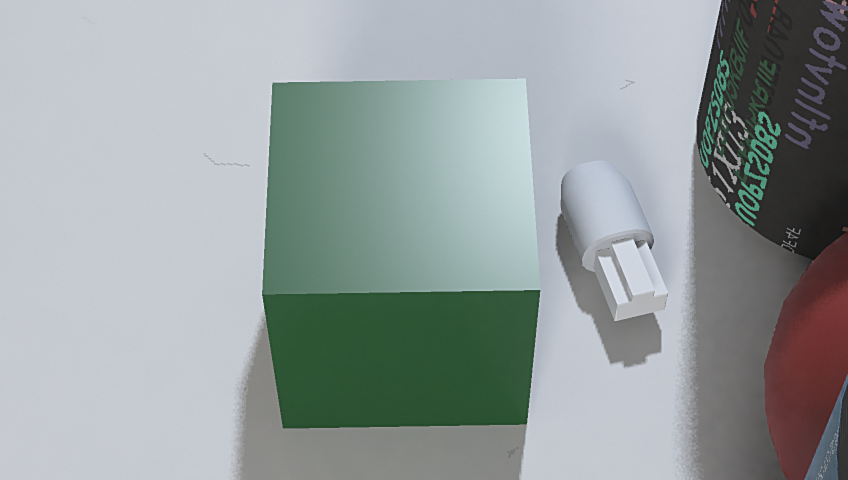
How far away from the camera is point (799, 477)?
0.30 metres

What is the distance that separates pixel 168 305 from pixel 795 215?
5.50 inches

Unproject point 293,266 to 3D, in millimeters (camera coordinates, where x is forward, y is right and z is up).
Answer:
(306, -25, -5)

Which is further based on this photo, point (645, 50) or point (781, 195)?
point (645, 50)

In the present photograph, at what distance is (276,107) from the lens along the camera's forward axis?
0.33 m

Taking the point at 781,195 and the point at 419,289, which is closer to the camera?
the point at 419,289

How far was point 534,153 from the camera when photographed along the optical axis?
1.271 ft

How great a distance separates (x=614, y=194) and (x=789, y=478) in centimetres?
8.0

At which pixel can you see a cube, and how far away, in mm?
(401, 253), 308 mm

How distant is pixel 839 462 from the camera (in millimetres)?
171

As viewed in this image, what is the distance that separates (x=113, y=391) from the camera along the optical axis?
35.0 cm

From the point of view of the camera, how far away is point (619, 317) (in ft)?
1.16

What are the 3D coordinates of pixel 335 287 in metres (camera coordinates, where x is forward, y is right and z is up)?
(0.303, -0.017, -0.009)

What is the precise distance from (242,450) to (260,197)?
0.218 feet

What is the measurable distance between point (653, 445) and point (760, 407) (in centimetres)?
2.5

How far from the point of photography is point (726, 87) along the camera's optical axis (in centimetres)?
35.1

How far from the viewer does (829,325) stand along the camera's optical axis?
11.52 inches

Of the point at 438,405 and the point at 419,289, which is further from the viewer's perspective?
the point at 438,405
